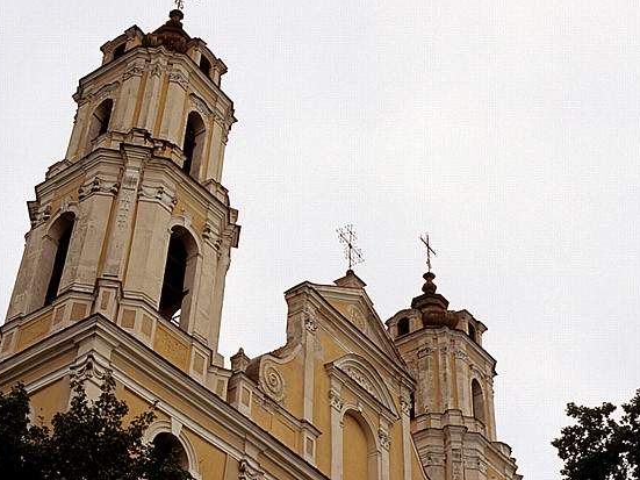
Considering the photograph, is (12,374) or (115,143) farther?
(115,143)

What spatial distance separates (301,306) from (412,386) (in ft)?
14.8

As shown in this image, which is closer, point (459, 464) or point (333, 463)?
point (333, 463)

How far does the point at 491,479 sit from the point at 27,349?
1537cm

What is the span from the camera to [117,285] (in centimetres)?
2020

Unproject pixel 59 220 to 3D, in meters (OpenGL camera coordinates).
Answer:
(-5.48, 0.42, -22.94)

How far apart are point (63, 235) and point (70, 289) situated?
310cm

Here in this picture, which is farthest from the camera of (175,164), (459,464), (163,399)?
(459,464)

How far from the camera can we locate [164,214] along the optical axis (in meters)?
22.3

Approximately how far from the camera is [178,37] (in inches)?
1054

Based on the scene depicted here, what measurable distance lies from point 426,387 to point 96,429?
1775 centimetres

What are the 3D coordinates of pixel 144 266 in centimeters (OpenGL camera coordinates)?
(-340, -52, -2108)

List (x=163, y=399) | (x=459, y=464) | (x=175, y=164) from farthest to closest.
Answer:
(x=459, y=464) > (x=175, y=164) > (x=163, y=399)

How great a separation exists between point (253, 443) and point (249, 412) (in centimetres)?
76

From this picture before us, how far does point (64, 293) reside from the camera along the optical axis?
20.3 meters

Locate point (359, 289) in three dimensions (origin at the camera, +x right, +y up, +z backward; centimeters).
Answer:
(98, -124, -2696)

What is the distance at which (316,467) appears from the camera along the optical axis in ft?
73.6

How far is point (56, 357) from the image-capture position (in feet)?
63.0

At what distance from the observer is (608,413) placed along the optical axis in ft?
59.5

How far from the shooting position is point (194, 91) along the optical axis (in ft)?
84.4

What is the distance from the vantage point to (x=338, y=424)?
24.1 metres

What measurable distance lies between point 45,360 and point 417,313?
16.4m
